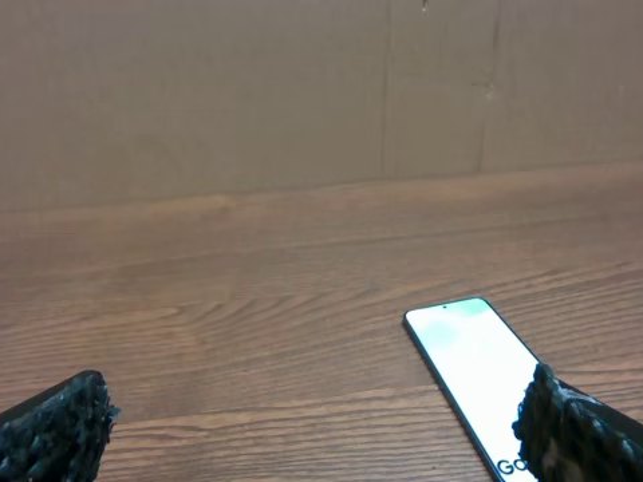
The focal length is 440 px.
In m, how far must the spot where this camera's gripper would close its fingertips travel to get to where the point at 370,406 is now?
0.21

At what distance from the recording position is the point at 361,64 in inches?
21.67

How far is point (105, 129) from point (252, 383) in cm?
40.5

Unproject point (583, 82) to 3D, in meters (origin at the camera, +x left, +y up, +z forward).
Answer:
(-0.363, 0.220, 0.598)

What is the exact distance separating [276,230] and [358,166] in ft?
0.57

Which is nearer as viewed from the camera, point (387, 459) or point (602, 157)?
point (387, 459)

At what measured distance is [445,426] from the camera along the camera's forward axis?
0.903 ft

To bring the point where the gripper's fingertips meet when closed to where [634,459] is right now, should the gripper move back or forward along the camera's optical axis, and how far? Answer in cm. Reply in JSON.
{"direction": "back", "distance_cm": 2.9}

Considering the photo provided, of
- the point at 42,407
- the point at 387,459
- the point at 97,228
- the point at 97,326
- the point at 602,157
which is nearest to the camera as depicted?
the point at 42,407

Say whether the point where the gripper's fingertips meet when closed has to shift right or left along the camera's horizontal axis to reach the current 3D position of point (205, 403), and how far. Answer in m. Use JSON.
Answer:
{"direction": "left", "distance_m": 0.079}

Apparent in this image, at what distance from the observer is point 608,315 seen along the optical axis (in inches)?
14.09

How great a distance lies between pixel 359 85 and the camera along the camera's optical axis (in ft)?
1.84

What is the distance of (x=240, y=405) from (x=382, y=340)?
119 millimetres

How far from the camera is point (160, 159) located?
1.879ft

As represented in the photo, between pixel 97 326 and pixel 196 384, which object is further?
pixel 97 326

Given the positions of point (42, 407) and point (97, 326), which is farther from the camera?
point (97, 326)

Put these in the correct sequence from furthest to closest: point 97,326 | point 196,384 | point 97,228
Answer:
point 97,228 > point 97,326 > point 196,384

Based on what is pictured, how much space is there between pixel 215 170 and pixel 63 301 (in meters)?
0.26

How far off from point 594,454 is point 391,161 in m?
0.56

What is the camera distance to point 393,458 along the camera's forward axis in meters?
0.26

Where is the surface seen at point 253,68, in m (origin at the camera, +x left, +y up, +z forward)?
(0.084, 0.212, 0.537)

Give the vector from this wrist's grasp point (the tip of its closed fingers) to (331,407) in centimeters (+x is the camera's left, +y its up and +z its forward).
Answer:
(-0.7, -7.8, 19.7)

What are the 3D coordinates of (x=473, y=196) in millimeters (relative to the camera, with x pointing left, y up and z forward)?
(-197, 58, 565)

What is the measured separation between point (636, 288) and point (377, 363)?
25.4 centimetres

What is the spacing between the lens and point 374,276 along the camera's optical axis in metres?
0.42

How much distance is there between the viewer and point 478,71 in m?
0.57

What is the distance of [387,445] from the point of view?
266 mm
